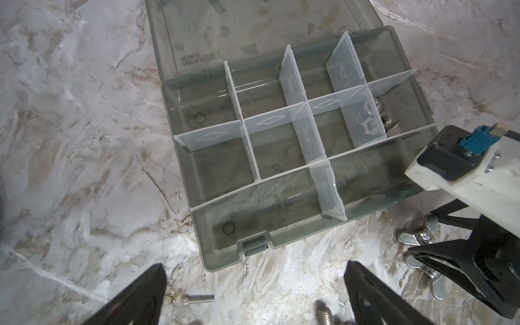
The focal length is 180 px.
> To list the threaded bolt seen at column 324, row 312 ahead of the screw seen at column 190, row 299 when naming things across the image from one edge to the other, which edge, left or right, do you begin at? Answer in JSON.
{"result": "right"}
> If a wipe transition reveals the image starting from the right edge, is the gripper revealed before or after the screw seen at column 190, row 299? Answer in JSON.
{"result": "before"}
